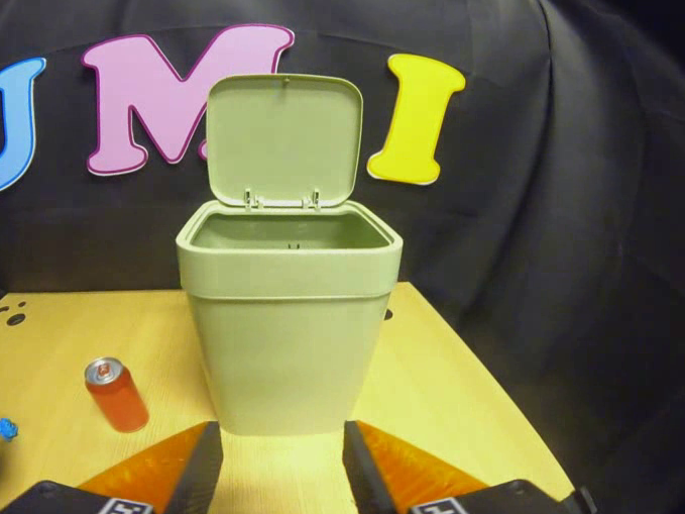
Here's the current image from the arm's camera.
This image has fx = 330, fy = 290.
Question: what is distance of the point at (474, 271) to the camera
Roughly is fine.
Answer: Approximately 78 cm.

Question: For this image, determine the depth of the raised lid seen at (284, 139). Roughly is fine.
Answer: Approximately 37 cm.

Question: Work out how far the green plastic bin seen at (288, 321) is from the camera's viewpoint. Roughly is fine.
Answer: Approximately 27 cm.

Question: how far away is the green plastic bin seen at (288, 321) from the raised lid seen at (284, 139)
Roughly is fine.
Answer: Approximately 25 cm.

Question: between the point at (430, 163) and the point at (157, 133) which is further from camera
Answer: The point at (430, 163).

